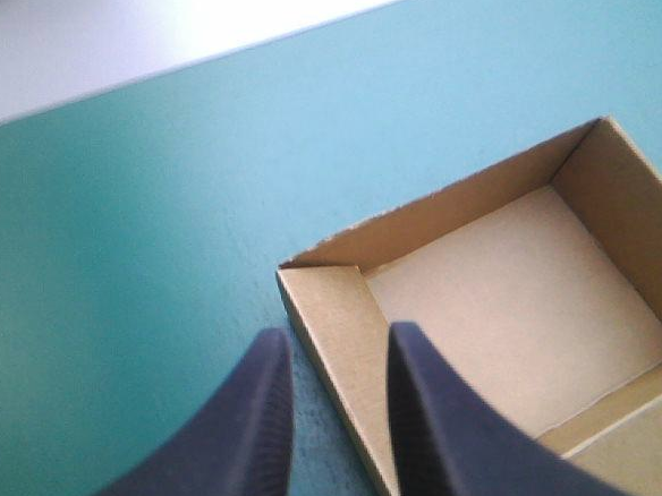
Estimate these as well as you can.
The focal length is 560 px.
(1) What distance separates the surface at x=192, y=384 from the camera? [centimetres]
Solution: 47.6
(2) What distance separates the surface at x=503, y=481 from the camera? [centimetres]
Solution: 6.5
(3) What distance separates the surface at x=237, y=495 from the camera? [centimetres]
Solution: 6.5
(4) What distance separates the surface at x=22, y=338 from the camera? [centimetres]
Solution: 48.9
(5) What distance separates the surface at x=6, y=221 from the camera? [centimetres]
Solution: 53.3
(6) What distance separates the surface at x=144, y=443 from the camera? [centimetres]
Solution: 45.8
(7) Range to the surface at x=200, y=489? [centimetres]
Solution: 6.6
